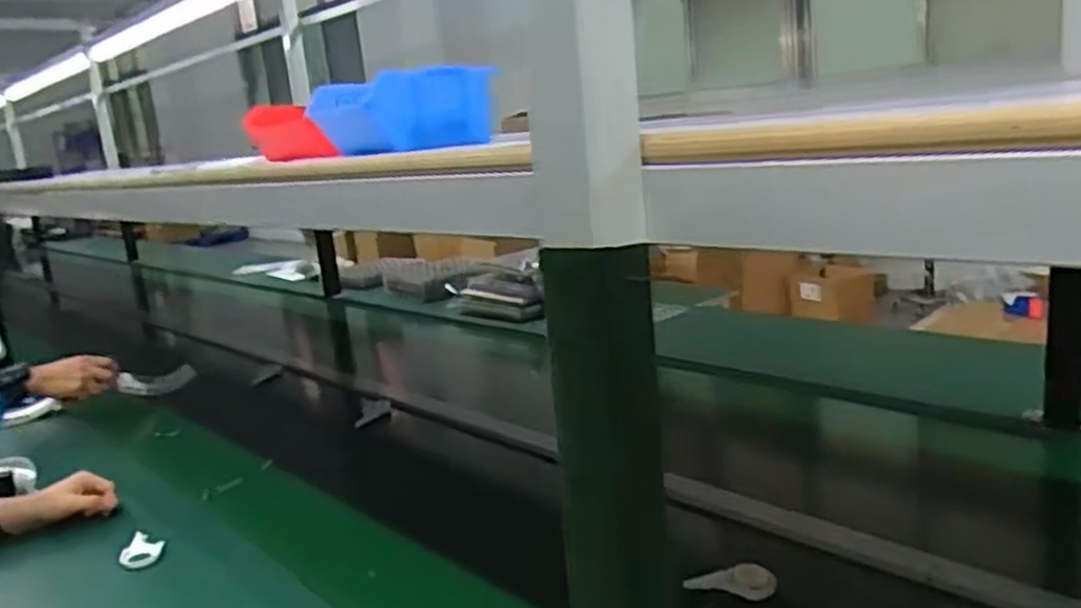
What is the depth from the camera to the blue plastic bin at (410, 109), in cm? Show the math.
Opposite edges: (308, 117), (492, 99)
Actual size across the line of sight ≈ 16.7 cm
Size in the image = √((492 - 308)² + (117 - 99)²) = 185 px
Focal length ≈ 800 px
Distance = focal length × actual size / size in the image = 800 × 16.7 / 185 = 72.2 cm
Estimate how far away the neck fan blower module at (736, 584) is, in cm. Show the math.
Opposite edges: (686, 579), (773, 595)
Actual size across the line of sight ≈ 8.8 cm
Size in the image = √((773 - 686)² + (595 - 579)²) = 88 px
Distance = focal length × actual size / size in the image = 800 × 8.8 / 88 = 80.0 cm
